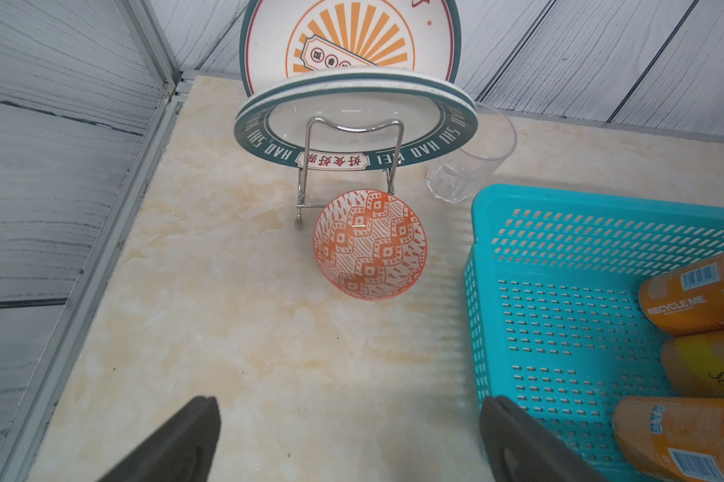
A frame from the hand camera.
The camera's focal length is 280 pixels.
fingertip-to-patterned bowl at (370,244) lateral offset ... 33 mm to the right
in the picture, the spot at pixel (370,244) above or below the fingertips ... above
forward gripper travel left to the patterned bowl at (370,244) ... 233 mm
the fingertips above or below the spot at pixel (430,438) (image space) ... above
